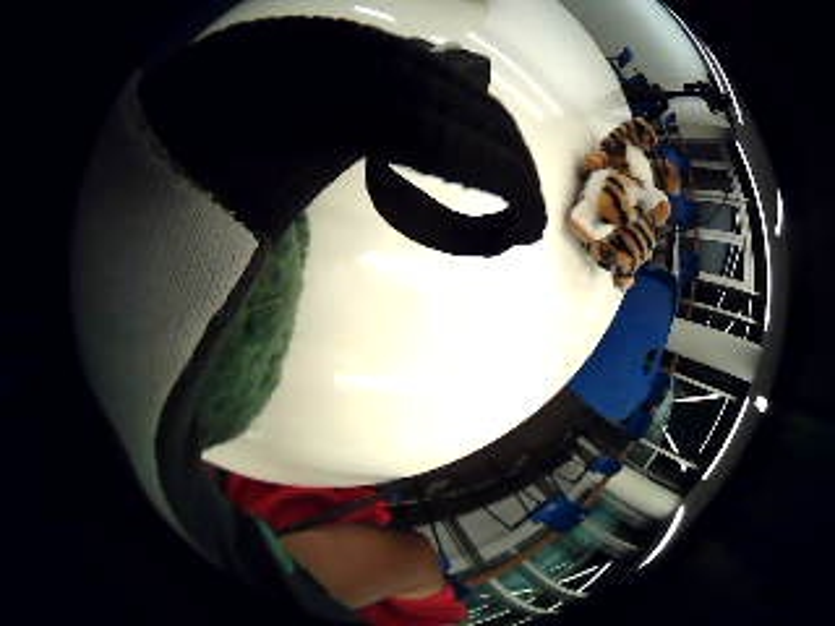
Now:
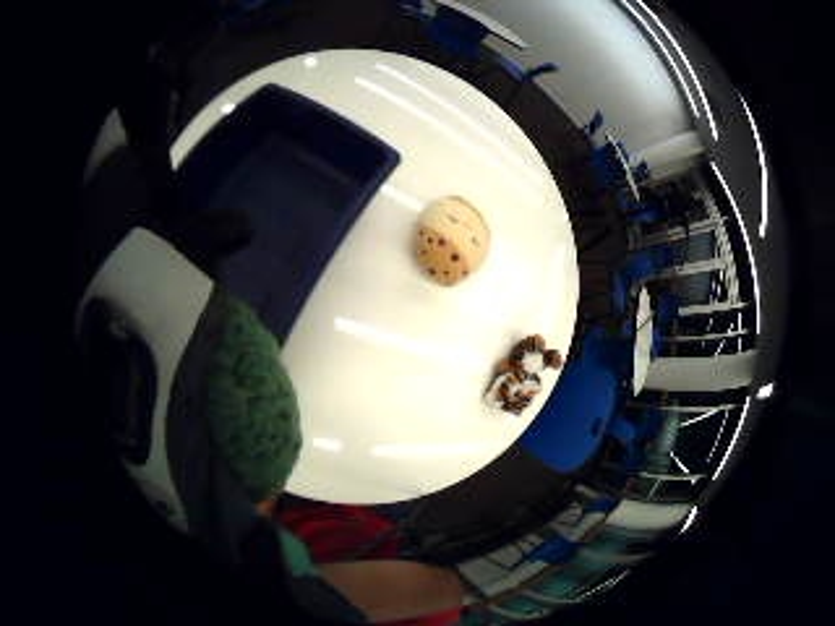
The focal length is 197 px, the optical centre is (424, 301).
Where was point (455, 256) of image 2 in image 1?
out of view
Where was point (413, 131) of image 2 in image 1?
out of view
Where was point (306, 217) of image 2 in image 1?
out of view
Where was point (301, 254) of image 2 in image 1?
out of view
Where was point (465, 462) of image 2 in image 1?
[523, 384]
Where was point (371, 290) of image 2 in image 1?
out of view
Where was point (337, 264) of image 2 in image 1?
out of view
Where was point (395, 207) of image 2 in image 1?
out of view
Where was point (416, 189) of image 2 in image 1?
out of view
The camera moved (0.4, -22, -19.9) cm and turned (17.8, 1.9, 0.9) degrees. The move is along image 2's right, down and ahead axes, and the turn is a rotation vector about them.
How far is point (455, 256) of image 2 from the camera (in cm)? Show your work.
Same point in image 1: out of view, so can't triangulate
Estimated depth ≈ 27.4 cm
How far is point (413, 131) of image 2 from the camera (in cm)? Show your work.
Same point in image 1: out of view, so can't triangulate
Estimated depth ≈ 33.3 cm
